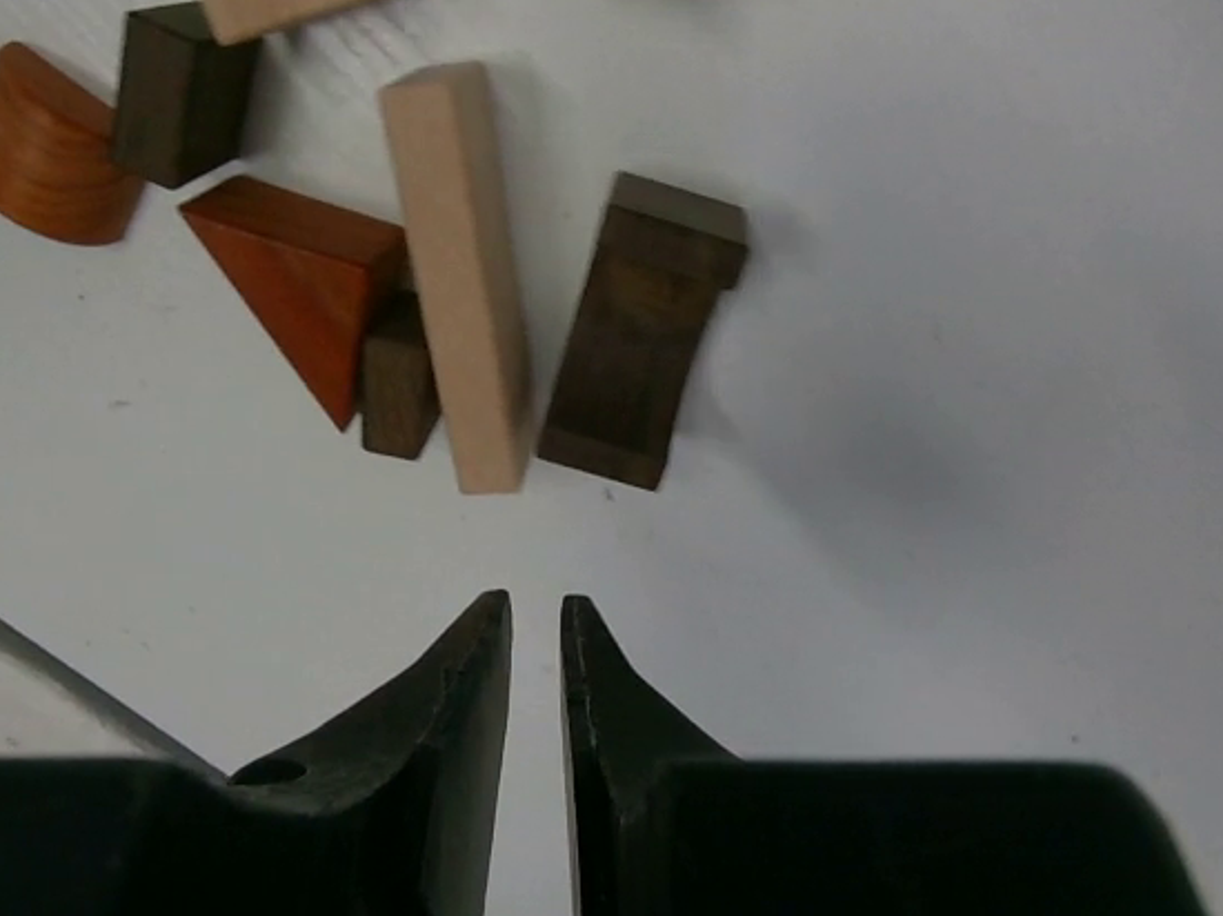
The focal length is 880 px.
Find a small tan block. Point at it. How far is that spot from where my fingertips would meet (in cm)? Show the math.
Where the fingertips would meet: pixel (533, 613), depth ≈ 14.9 cm
Small tan block: pixel (441, 130), depth ≈ 16.2 cm
Ahead = object depth - fingertip depth = 16.2 - 14.9 = 1.3 cm
Right of the fingertips ≈ -1.8 cm
Down from the fingertips ≈ -8.8 cm
Distance = sqrt(ahead^2 + right^2 + down^2) = sqrt(1.3^2 + (-1.8)^2 + (-8.8)^2) = 9.1 cm
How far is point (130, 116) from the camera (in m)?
0.17
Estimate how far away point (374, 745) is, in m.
0.08
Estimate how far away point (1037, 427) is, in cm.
20.9
